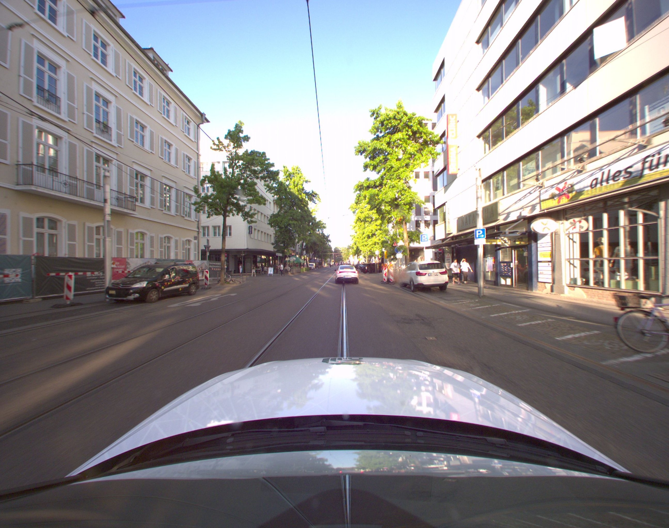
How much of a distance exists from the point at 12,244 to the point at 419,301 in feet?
56.7

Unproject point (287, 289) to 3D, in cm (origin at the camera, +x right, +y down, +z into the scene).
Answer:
(-320, 167, 1550)

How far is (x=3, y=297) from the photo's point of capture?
9.72m

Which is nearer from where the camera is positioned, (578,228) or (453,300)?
(453,300)

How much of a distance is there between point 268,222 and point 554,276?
43.1 meters

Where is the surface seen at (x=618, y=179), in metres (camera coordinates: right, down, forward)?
(8.83, -2.61, 7.93)

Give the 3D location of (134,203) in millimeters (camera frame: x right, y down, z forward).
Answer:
(-13816, -3952, 16882)

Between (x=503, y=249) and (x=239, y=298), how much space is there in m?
14.8

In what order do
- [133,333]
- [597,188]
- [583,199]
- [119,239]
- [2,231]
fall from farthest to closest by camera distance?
[119,239] > [2,231] > [583,199] > [597,188] > [133,333]

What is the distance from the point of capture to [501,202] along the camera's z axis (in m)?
14.0

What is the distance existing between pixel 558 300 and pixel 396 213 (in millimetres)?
12720

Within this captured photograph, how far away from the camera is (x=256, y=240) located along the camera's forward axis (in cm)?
3992

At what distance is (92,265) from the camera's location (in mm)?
13143

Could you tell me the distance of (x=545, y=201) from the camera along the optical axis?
35.7 feet

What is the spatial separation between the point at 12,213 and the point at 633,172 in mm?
22910

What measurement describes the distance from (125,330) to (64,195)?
1079cm

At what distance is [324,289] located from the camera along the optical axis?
15.1 meters

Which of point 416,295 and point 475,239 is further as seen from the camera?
point 416,295

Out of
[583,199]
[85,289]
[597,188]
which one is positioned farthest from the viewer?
[85,289]

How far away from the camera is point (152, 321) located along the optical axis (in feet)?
23.0

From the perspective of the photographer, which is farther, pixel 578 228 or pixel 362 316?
pixel 578 228

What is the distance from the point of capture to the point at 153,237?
60.7 ft

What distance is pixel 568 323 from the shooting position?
6.13m
